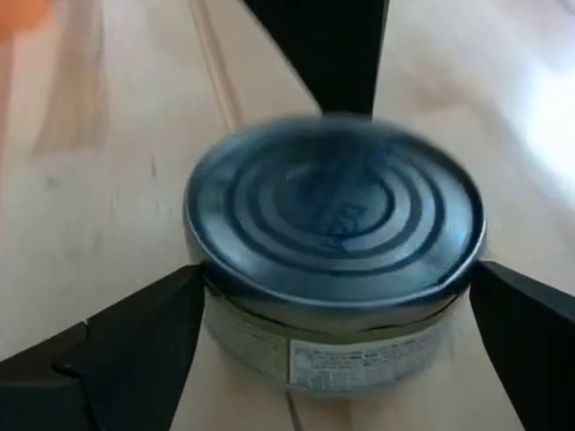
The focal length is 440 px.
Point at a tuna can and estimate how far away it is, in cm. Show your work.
Pixel: (336, 217)
Endpoints: (191, 255), (478, 255)
Size in pixels = 478 - 191 = 287 px
Real size ≈ 6.8 cm
Distance = focal length · real size / size in pixels = 440 · 6.8 / 287 = 10.4 cm
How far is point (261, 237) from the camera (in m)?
0.105
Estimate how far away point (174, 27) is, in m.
0.239
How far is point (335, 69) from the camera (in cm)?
13.8
